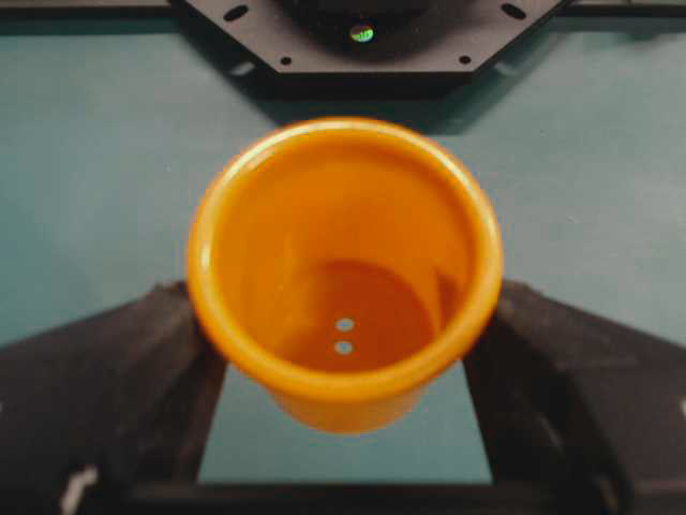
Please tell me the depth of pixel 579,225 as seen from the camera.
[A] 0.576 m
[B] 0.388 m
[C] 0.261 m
C

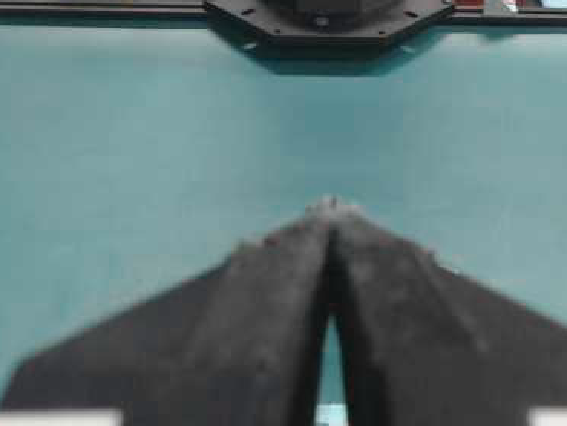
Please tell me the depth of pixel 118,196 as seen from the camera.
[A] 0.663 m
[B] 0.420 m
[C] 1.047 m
A

